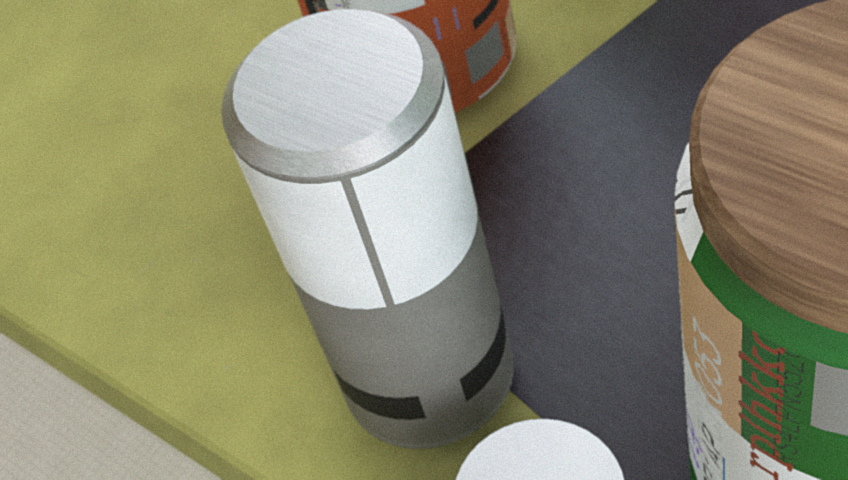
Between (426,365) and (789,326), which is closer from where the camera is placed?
(789,326)

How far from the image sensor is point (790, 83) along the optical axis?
0.875ft

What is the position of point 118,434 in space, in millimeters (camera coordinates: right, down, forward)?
(-353, 224, 1542)

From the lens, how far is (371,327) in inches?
13.51

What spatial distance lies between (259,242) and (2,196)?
0.353 ft

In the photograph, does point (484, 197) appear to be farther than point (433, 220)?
Yes

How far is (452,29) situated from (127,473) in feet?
3.83

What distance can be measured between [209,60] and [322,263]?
219 millimetres

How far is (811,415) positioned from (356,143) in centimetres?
11.2

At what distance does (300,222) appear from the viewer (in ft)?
1.02

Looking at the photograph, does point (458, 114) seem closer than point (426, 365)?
No

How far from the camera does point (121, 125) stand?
507 millimetres

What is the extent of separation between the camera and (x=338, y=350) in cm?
36.1

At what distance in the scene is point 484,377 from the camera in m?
0.38

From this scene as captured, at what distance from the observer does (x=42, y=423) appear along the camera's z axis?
157.1 cm

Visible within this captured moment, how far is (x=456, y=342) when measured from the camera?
14.11 inches

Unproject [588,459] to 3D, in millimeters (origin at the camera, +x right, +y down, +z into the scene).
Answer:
(42, 56, 339)
